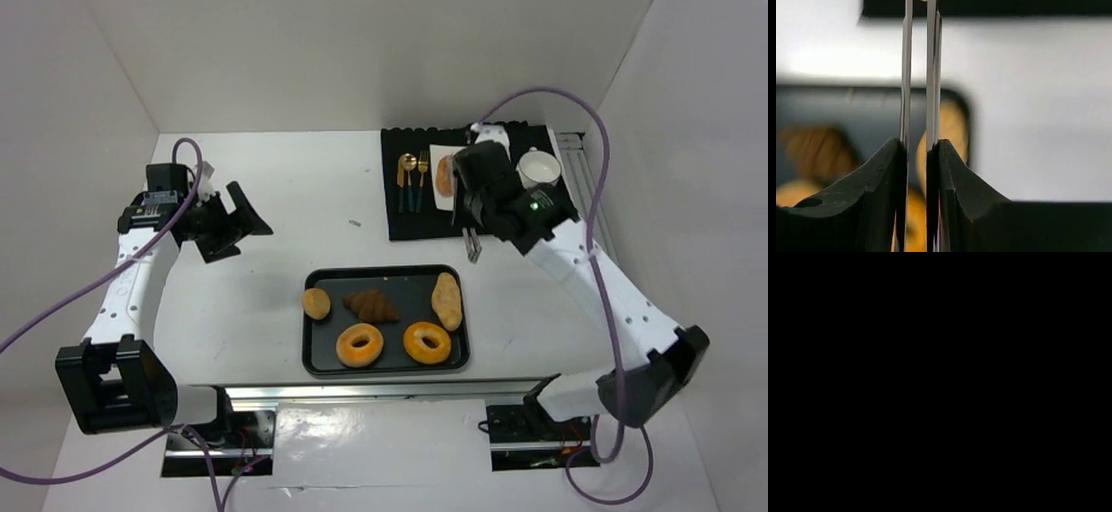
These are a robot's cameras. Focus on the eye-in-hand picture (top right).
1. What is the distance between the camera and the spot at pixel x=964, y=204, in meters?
around 0.075 meters
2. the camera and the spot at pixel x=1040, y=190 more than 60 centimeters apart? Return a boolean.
false
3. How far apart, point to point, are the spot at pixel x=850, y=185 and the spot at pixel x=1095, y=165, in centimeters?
around 38.2 centimeters
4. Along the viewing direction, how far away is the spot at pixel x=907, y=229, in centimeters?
around 38.7 centimeters
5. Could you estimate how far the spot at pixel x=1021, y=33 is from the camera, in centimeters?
around 39.2 centimeters
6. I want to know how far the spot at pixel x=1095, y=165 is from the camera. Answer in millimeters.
around 402 millimeters
